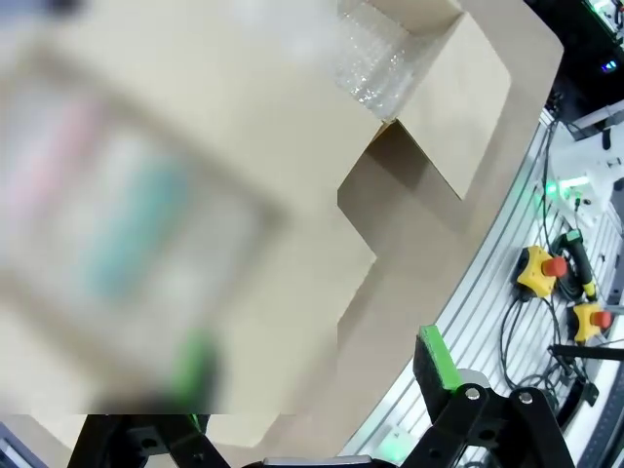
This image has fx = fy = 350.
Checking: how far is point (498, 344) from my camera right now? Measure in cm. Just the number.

60.1

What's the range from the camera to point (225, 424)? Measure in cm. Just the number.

27.6

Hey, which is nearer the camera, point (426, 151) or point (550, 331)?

point (426, 151)

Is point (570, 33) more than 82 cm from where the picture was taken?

Yes.

